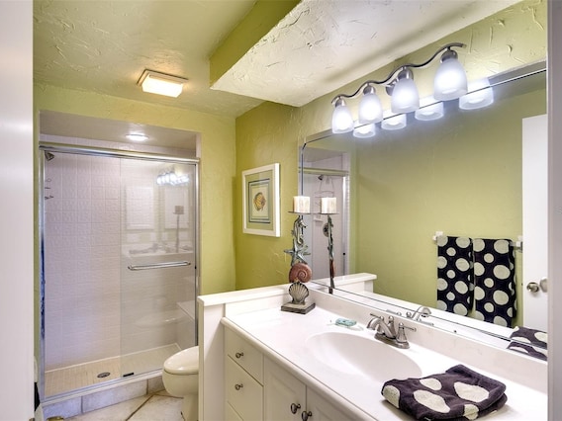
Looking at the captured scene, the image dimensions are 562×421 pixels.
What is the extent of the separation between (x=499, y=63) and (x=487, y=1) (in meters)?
0.21

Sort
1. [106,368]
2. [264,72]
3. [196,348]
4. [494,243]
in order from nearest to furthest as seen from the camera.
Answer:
1. [494,243]
2. [264,72]
3. [196,348]
4. [106,368]

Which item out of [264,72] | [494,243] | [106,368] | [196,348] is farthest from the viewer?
[106,368]

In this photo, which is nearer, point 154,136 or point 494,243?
point 494,243

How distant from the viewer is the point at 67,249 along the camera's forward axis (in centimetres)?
276

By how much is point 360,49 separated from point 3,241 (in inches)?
53.3

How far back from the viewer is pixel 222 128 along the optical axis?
106 inches

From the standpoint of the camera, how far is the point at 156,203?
277 centimetres

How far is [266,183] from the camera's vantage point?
227 cm

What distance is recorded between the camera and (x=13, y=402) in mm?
403

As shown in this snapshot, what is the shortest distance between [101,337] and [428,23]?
342 cm

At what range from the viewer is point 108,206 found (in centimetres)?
287

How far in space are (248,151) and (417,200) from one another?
1566 millimetres

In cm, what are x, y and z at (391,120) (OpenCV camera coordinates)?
(51, -42, 141)

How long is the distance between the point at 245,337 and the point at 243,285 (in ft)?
4.19

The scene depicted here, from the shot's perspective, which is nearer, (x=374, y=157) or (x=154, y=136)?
(x=374, y=157)

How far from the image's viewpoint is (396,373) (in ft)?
3.76

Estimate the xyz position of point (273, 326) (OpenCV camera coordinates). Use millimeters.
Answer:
(-37, 560, 1442)

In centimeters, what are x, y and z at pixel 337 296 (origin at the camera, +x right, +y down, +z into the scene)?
(31, 47, 164)

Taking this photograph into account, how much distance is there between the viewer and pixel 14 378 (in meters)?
0.42

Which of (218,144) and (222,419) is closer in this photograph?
(222,419)

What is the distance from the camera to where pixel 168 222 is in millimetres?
2773

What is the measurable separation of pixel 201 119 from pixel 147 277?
156 cm
